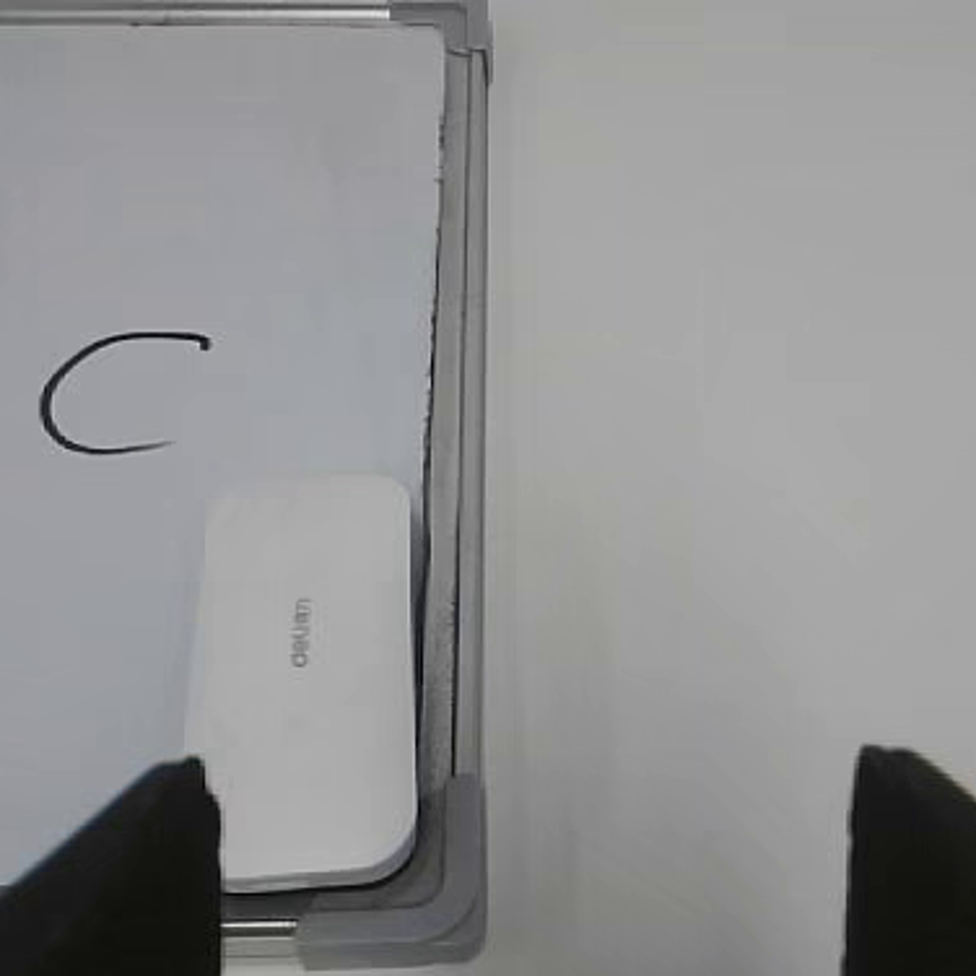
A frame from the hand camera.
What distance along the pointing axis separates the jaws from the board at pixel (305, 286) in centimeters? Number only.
38.4

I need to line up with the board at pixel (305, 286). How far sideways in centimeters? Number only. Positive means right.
-7.8

